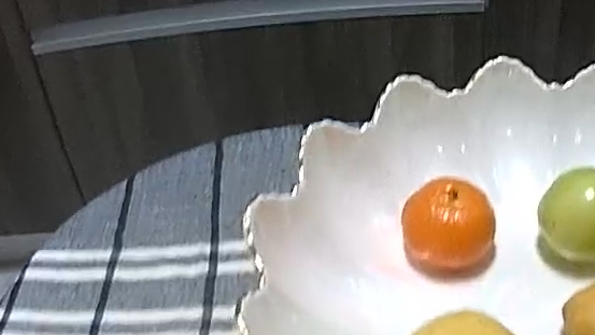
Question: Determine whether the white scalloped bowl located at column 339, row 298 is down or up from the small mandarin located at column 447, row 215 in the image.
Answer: down

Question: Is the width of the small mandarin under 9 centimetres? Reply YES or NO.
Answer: YES

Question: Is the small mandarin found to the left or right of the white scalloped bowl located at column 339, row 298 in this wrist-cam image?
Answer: right

